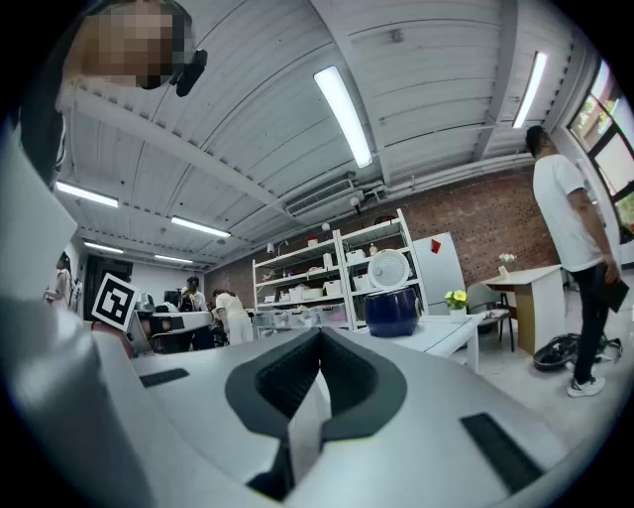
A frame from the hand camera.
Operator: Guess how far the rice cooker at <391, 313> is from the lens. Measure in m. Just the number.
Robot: 0.61
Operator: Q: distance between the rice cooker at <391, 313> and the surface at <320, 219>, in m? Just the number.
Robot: 2.61
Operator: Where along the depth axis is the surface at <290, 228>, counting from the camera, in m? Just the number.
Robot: 3.53
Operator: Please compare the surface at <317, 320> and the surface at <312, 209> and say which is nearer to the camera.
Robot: surface at <317, 320>
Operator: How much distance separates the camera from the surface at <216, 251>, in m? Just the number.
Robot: 4.35
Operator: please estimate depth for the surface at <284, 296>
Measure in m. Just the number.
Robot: 2.65
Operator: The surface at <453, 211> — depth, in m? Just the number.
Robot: 2.02
